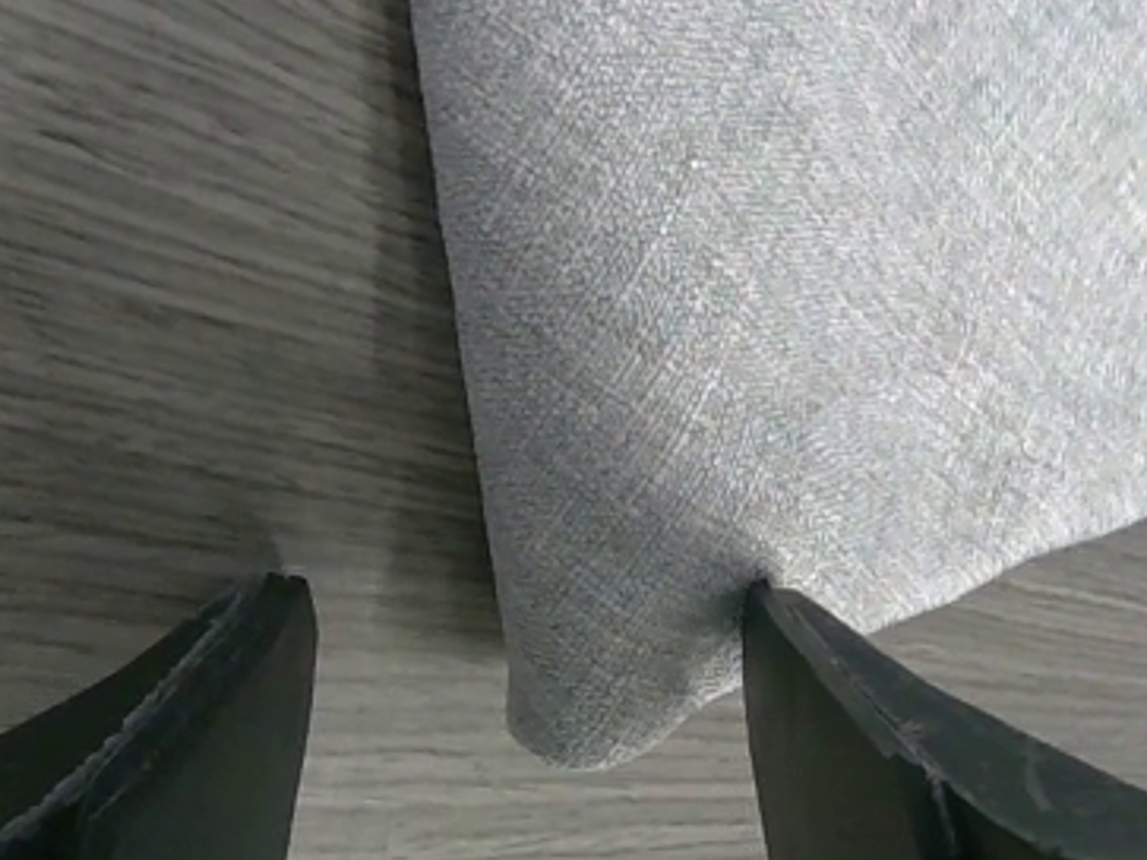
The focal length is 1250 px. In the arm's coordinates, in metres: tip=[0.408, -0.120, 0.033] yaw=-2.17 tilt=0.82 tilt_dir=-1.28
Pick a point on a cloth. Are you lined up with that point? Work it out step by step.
Cloth: at (921, 64)
Spot straight below the gripper: (438, 563)
Gap right in the picture ≈ 0.073 m
Gap up in the picture ≈ 0.065 m
Picture right, in the arm's axes = (cos(yaw), sin(yaw)) = (cos(-2.17), sin(-2.17)) = (-0.564, -0.826)
Picture up, in the arm's axes = (-sin(yaw), cos(yaw)) = (0.826, -0.564)
Move = gap right * picture right + gap up * picture up = 0.073 * (-0.564, -0.826) + 0.065 * (0.826, -0.564) = (0.013, -0.097) m
Target = tip + move = (0.408, -0.120) + (0.013, -0.097) = (0.421, -0.217) m
Length of the move = sqrt(0.013^2 + (-0.097)^2) = 0.098 m
Lined up (within 0.02 m)? 0.098 >= 0.02, so no
